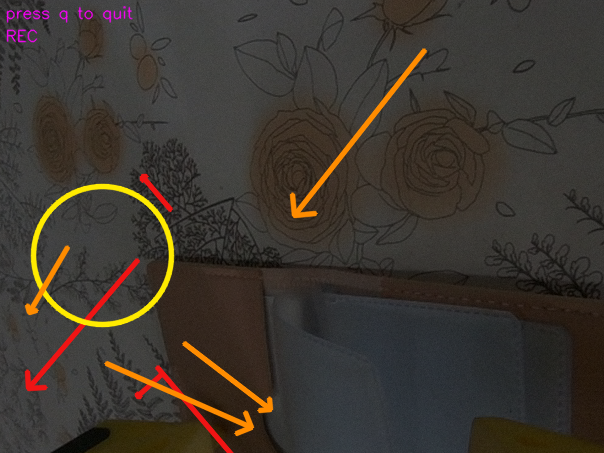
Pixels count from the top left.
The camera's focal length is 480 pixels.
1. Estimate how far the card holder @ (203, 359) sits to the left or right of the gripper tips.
That's 1.9 inches to the left.
